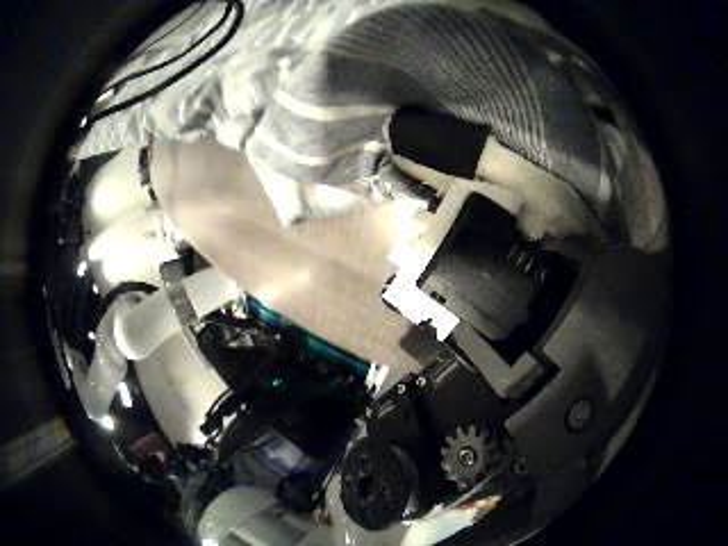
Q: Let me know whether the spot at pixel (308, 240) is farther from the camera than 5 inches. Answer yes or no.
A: no
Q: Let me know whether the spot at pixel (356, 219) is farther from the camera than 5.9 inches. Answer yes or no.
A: no
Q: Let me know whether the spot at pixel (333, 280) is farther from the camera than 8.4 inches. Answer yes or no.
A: no
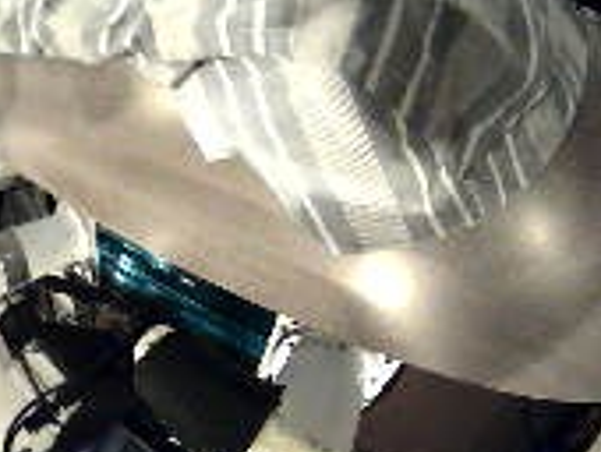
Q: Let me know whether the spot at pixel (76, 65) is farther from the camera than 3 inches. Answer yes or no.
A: yes
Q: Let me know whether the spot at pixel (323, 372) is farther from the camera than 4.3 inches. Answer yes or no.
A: yes
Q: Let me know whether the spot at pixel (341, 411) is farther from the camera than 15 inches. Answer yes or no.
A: no
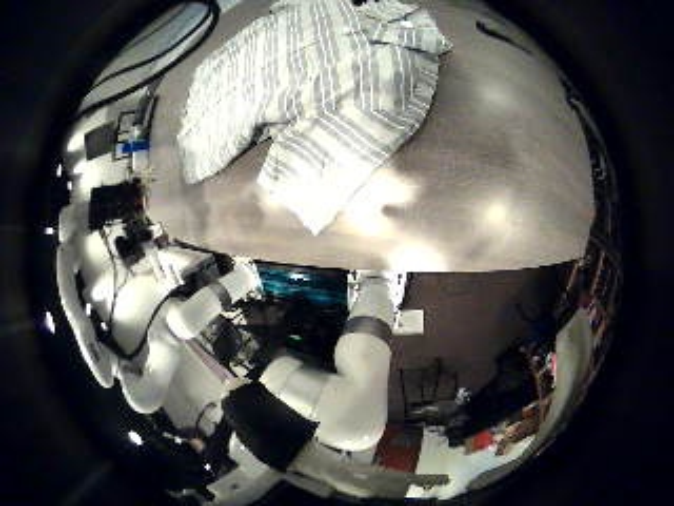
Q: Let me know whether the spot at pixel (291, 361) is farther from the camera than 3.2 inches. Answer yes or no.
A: yes
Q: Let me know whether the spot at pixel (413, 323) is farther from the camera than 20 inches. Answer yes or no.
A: yes
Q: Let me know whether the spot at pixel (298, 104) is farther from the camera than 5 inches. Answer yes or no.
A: yes
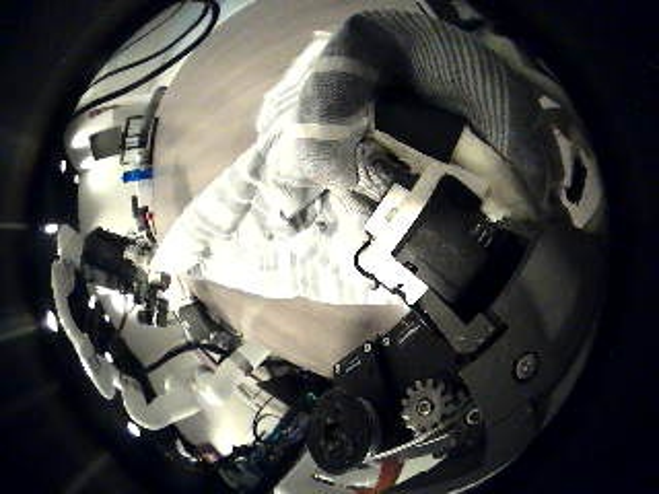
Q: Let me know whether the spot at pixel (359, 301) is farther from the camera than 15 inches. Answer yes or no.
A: no
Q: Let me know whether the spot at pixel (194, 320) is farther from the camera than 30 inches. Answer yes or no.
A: yes
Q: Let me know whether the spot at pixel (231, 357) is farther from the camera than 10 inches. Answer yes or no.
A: yes
